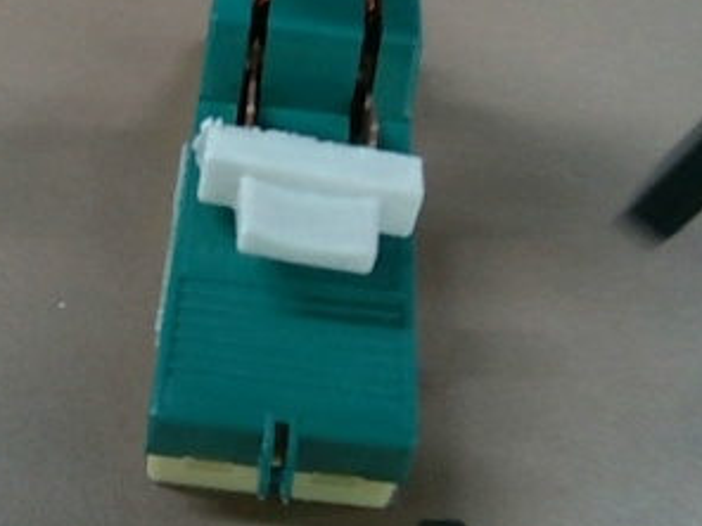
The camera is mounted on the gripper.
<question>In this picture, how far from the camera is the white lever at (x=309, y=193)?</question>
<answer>15.4 centimeters</answer>
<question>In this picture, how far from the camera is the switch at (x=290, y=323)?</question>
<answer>15.5 centimeters</answer>
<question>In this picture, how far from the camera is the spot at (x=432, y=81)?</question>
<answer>23.7 centimeters</answer>
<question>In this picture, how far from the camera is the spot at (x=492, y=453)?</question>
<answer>18.3 centimeters</answer>
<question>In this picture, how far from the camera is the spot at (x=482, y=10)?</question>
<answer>25.6 centimeters</answer>
